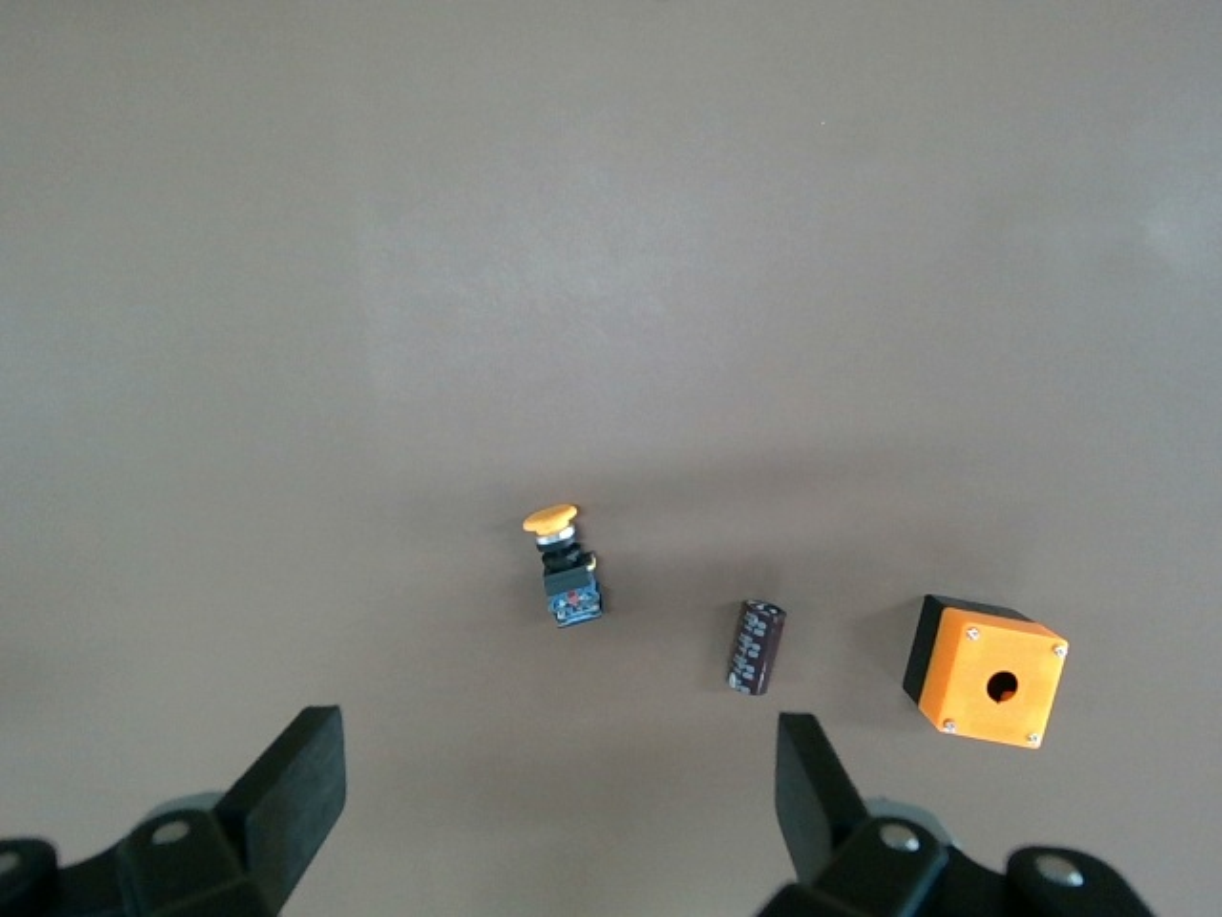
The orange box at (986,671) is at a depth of 48.2 centimeters.
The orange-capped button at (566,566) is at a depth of 51.0 centimeters.
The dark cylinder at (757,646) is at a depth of 51.8 centimeters.
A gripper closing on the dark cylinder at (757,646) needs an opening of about 3.3 centimeters.
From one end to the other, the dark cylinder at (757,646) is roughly 6.6 centimeters.
